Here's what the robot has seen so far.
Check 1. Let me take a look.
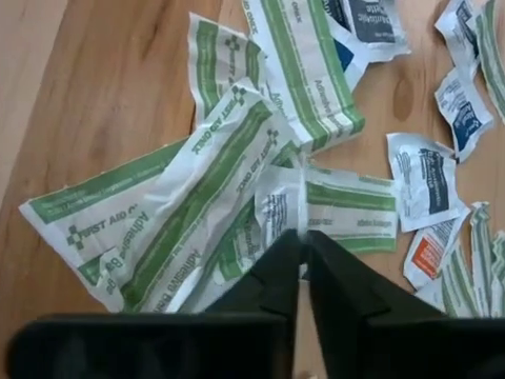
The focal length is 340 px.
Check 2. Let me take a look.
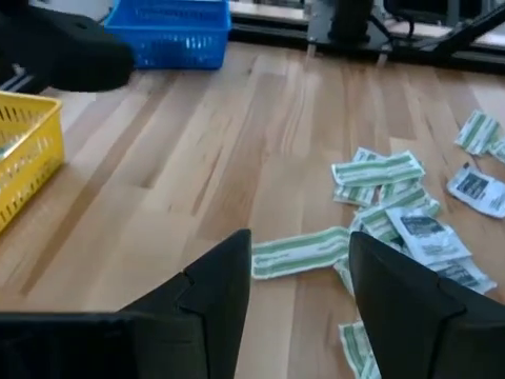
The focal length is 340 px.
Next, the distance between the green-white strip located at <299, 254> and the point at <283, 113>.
About 19.9 cm apart.

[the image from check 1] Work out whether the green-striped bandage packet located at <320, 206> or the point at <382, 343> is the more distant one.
The green-striped bandage packet located at <320, 206>, I'd say.

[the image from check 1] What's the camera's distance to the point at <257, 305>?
I'd say 6.1 cm.

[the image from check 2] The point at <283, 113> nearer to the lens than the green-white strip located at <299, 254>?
No

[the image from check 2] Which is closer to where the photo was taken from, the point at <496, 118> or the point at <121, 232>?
I'd say the point at <121, 232>.

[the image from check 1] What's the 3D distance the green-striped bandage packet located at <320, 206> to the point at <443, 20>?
roughly 15.7 cm

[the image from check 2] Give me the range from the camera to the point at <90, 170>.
About 32.5 cm from the camera.

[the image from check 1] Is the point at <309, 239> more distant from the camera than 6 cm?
Yes

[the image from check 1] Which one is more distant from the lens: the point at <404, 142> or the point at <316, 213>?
That's the point at <404, 142>.

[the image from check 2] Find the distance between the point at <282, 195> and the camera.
Approximately 30.9 cm.

